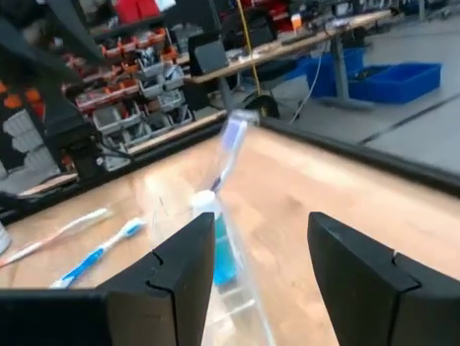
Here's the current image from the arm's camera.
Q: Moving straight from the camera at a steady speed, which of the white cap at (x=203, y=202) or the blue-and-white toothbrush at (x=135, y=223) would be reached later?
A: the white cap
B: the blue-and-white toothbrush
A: B: the blue-and-white toothbrush
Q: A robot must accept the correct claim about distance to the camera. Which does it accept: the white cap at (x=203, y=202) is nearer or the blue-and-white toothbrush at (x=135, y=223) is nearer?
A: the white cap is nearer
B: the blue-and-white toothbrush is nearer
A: A: the white cap is nearer
